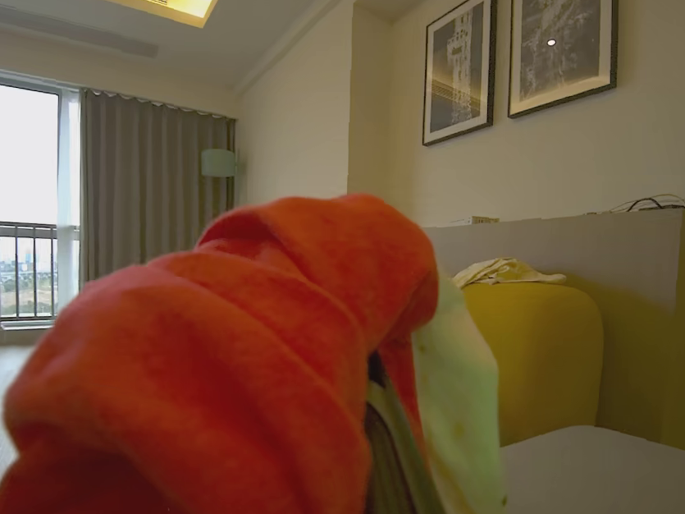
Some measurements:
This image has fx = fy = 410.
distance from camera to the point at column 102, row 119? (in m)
Somewhere near 3.225 m.

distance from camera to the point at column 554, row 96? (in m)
Somewhere near 1.584 m.

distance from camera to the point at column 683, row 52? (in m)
Somewhere near 1.236 m.

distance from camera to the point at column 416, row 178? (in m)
Somewhere near 2.194 m.

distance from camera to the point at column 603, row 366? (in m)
Somewhere near 1.059 m.

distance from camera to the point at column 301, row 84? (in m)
Somewhere near 2.738 m.

